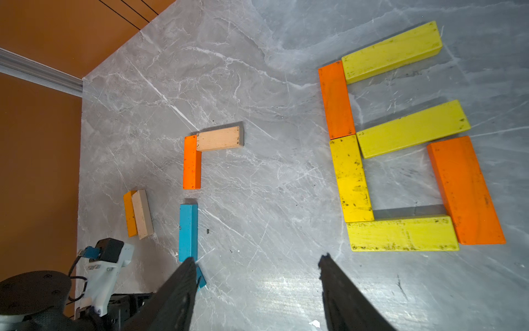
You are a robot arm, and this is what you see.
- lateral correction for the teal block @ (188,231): Left
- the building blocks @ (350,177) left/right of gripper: Right
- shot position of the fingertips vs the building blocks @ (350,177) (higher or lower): Lower
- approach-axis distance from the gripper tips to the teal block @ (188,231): 6.6 inches
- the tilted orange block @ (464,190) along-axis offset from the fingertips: 3.1 inches
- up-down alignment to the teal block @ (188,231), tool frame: 5.9 inches down
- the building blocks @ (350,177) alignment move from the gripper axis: 4.1 inches right, then 0.8 inches down
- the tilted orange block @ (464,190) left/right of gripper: Right
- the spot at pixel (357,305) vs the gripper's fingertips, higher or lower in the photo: Lower
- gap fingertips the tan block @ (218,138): 9.2 inches
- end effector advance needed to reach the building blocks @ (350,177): 4.7 inches
